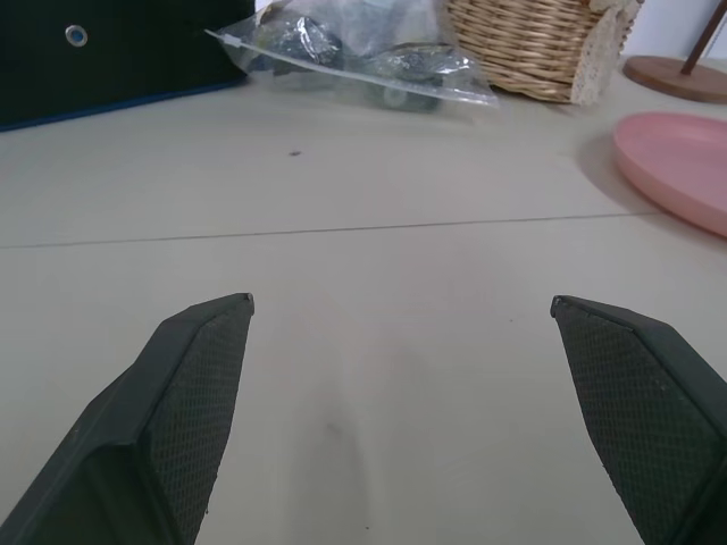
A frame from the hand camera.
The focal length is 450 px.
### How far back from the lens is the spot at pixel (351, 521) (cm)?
It's about 13.4 cm away.

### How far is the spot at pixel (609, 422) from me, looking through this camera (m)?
Roughly 0.080 m.

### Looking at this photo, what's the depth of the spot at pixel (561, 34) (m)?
Estimated at 0.404 m.

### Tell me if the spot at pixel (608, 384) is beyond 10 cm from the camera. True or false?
False.

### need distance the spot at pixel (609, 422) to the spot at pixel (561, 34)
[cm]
About 42.9 cm, straight-line.

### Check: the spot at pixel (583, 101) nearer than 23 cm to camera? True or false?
False.

